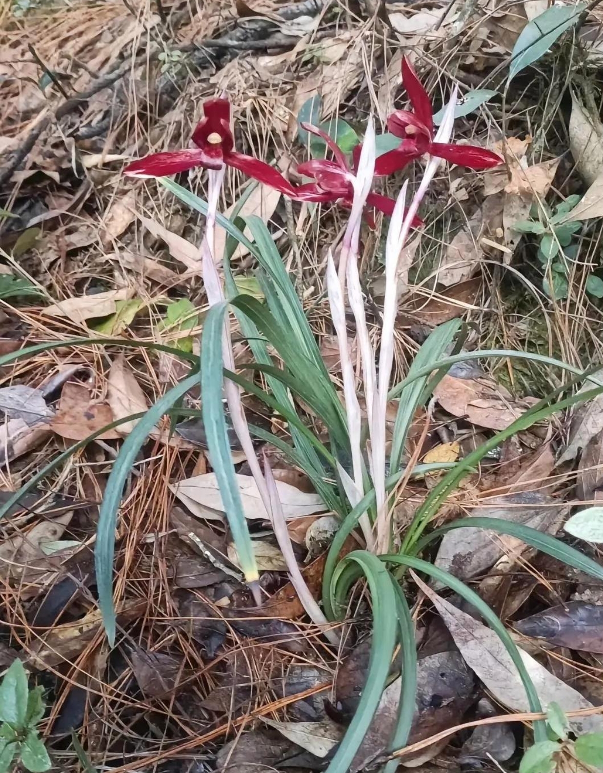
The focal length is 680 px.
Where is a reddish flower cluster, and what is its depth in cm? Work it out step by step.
Location: (321, 170)
Opposite edges: (127, 167), (494, 154)
Size in pixels = √((494 - 127)² + (167 - 154)²) = 367 px
True size ≈ 18.1 cm
Depth = focal length × true size / size in pixels = 680 × 18.1 / 367 = 33.5 cm
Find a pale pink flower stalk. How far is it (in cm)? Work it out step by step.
Location: (391, 320)
Opposite edges: (379, 552), (452, 92)
Size in pixels = √((452 - 379)² + (552 - 92)²) = 466 px
True size ≈ 24.2 cm
Depth = focal length × true size / size in pixels = 680 × 24.2 / 466 = 35.3 cm
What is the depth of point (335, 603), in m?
0.386
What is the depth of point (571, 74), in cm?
52.1
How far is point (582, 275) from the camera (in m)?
0.509
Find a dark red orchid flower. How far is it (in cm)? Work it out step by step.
Location: (210, 153)
Opposite edges: (130, 164), (292, 185)
Size in pixels = √((292 - 130)² + (185 - 164)²) = 163 px
True size ≈ 7.9 cm
Depth = focal length × true size / size in pixels = 680 × 7.9 / 163 = 33.0 cm
